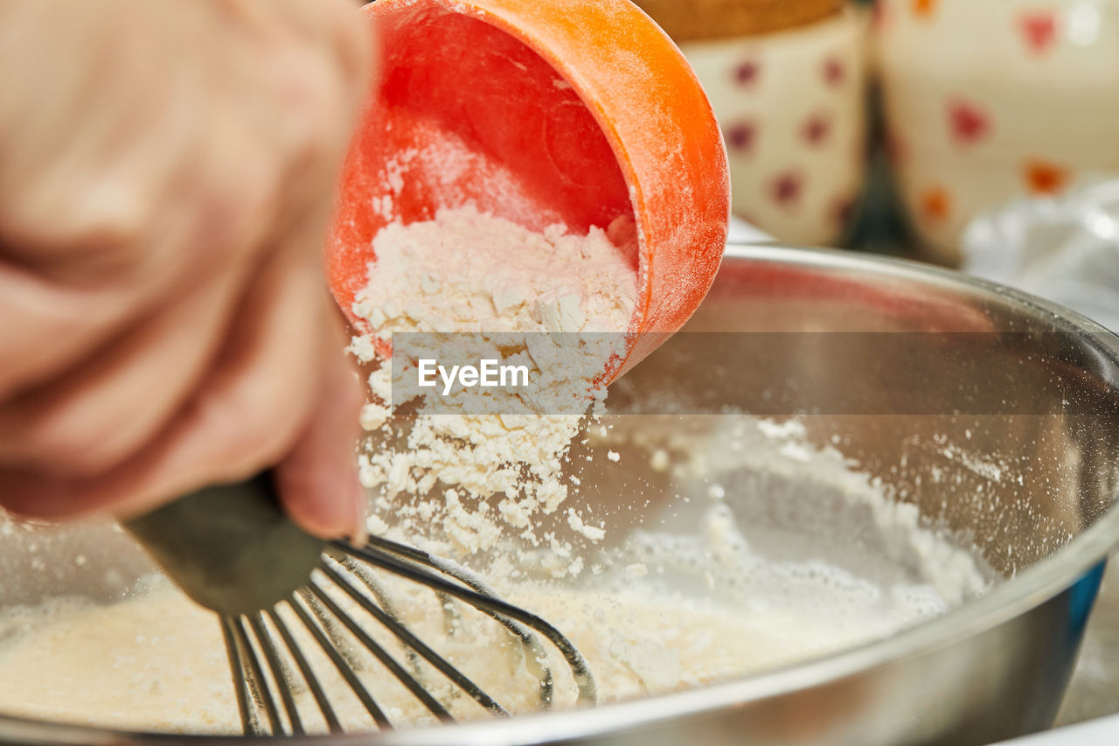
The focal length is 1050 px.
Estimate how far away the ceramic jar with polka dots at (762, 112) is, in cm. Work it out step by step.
Edge pixels: (796, 27), (796, 245)
True span ≈ 23.7 cm
Span in the image = 245 − 27 = 218 px
Distance = focal length × true span ÷ span in the image = 1050 × 23.7 ÷ 218 = 114.2 cm
